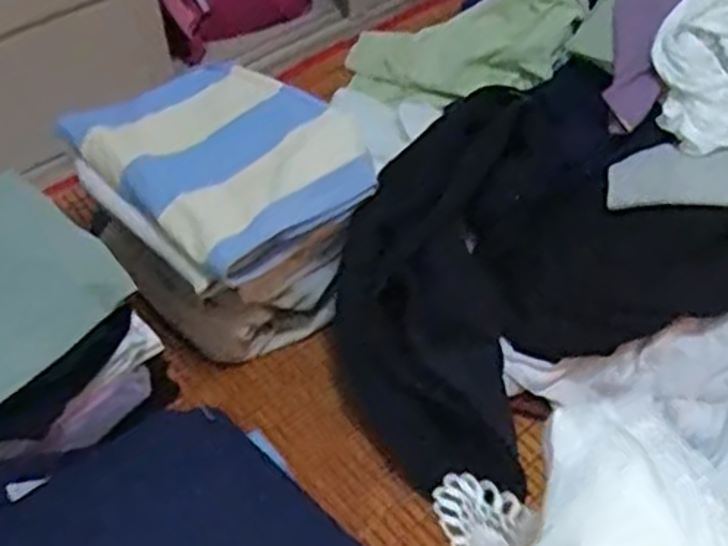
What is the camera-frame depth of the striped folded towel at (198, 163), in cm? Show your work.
Edges: (130, 228), (346, 117)
Actual size across the line of sight ≈ 28.2 cm
Size in the image = √((346 − 130)² + (228 − 117)²) = 243 px
Focal length ≈ 880 px
Distance from the camera = focal length × actual size / size in the image = 880 × 28.2 / 243 = 102.1 cm
